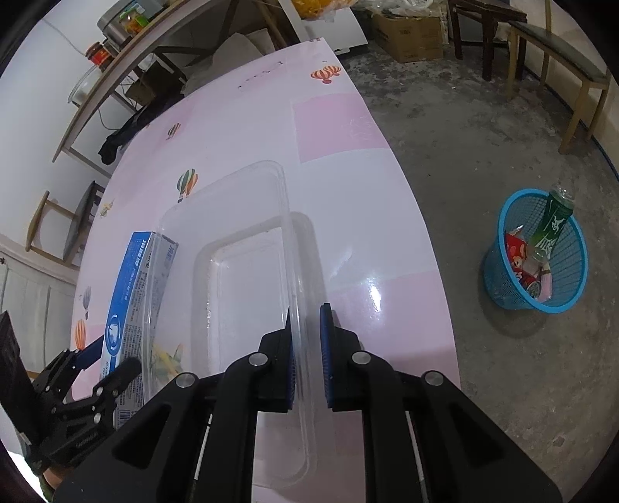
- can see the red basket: false
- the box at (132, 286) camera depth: 160 mm
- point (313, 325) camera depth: 127 mm
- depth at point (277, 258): 152 mm
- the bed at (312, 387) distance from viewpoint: not in view
